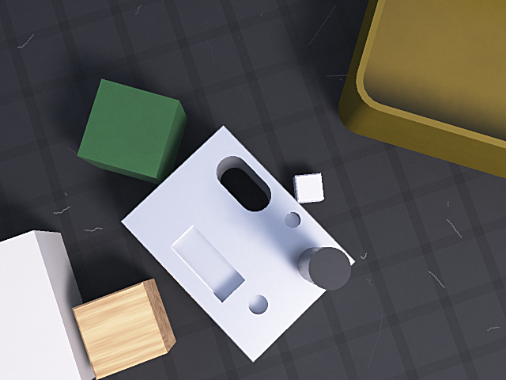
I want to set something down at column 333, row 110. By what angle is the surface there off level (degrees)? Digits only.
0
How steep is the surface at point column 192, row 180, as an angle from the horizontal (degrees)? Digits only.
0
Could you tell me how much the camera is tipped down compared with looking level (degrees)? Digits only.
84
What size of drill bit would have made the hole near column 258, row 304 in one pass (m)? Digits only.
0.012
